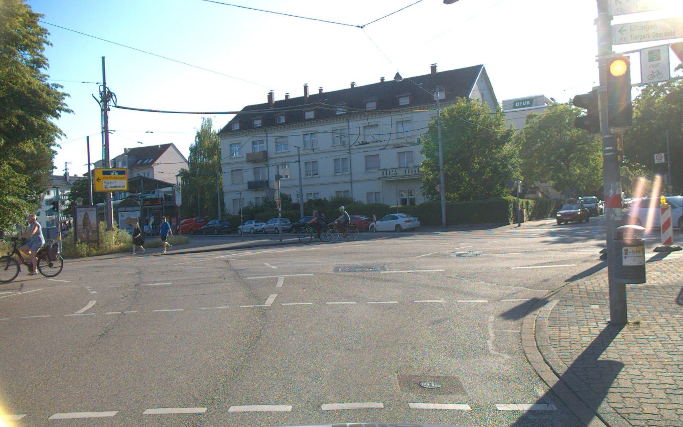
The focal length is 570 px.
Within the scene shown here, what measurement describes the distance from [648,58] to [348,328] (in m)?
4.81

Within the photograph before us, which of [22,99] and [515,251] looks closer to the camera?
[515,251]

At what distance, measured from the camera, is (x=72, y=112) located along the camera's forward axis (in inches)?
1278

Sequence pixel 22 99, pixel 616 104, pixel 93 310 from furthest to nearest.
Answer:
pixel 22 99 > pixel 93 310 > pixel 616 104

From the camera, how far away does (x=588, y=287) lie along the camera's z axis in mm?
9619

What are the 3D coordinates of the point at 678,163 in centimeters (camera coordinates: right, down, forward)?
(2339, -312, 4057)

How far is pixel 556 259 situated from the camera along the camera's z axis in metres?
14.5

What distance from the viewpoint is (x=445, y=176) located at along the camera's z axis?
4804 centimetres

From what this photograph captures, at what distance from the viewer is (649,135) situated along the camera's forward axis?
141 ft

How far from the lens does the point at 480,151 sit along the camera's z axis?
166 feet

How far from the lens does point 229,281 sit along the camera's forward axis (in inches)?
498

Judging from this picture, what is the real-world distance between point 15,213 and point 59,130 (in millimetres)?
4998

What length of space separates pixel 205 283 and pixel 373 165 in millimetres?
58649

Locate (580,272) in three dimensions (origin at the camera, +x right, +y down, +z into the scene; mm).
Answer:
(4967, 1254, 12206)

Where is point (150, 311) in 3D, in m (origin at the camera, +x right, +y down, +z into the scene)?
(-3.21, 1.57, 9.36)

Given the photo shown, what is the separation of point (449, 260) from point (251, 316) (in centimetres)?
814

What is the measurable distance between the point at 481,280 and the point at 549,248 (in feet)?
23.9

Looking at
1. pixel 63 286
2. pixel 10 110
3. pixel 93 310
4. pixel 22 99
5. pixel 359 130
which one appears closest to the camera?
pixel 93 310

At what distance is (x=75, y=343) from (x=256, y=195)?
2855 inches

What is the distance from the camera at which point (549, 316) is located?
7877 mm

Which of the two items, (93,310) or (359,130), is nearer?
(93,310)

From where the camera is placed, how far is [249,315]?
8.49m

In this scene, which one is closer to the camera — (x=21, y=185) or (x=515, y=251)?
(x=515, y=251)
